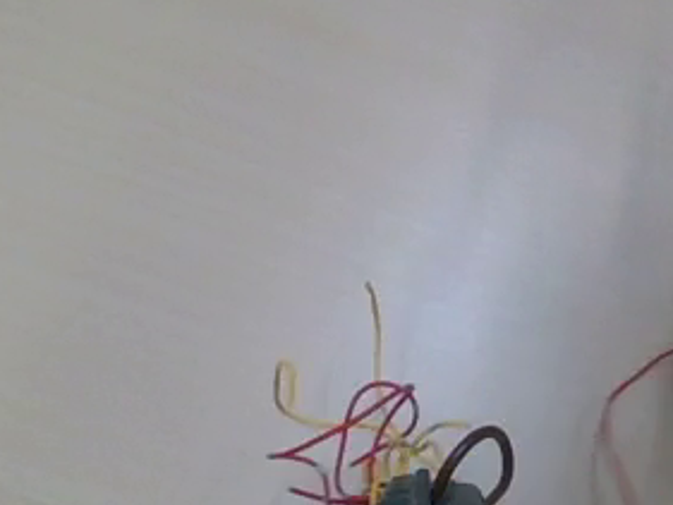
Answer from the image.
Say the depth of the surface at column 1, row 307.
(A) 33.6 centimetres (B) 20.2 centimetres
A

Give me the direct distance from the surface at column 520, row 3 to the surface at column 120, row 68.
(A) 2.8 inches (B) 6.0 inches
B

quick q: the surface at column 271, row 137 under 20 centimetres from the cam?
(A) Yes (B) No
B

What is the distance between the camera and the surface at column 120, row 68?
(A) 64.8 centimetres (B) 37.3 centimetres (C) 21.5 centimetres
B

